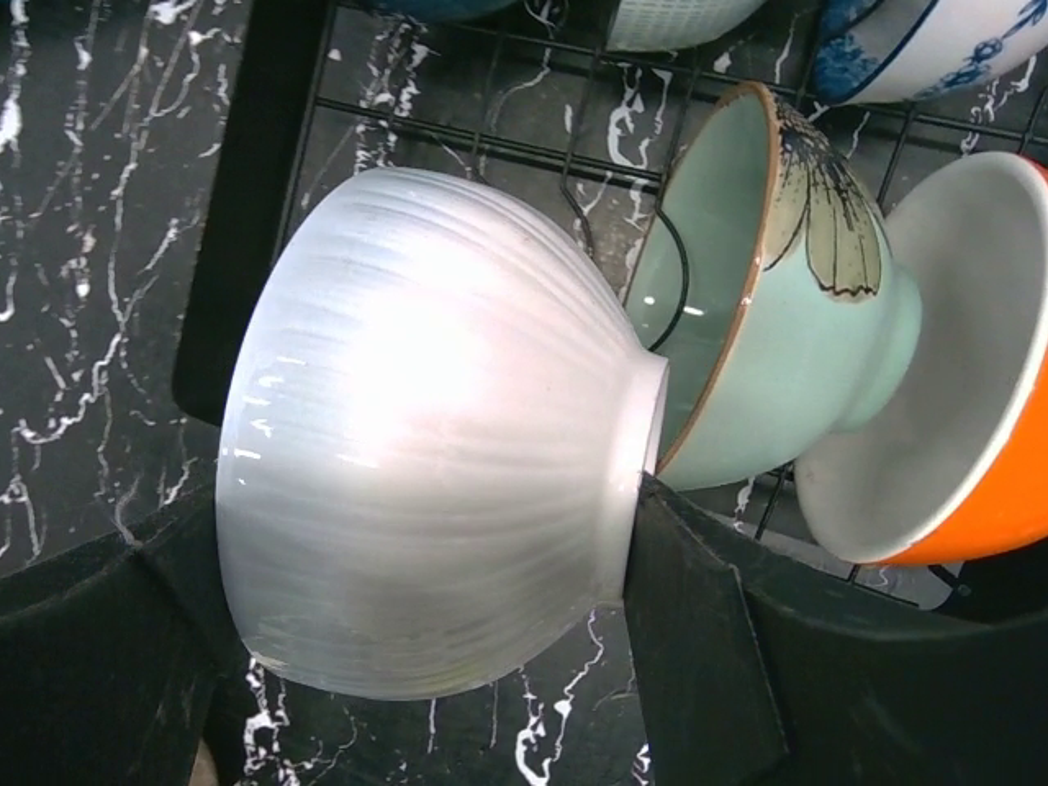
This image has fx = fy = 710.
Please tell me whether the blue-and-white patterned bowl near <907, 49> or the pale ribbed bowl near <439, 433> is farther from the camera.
The blue-and-white patterned bowl
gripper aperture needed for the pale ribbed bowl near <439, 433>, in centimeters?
About 7cm
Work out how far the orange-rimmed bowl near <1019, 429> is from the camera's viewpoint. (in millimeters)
About 148mm
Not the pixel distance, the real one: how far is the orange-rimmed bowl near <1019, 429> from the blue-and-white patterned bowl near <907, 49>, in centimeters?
About 9cm
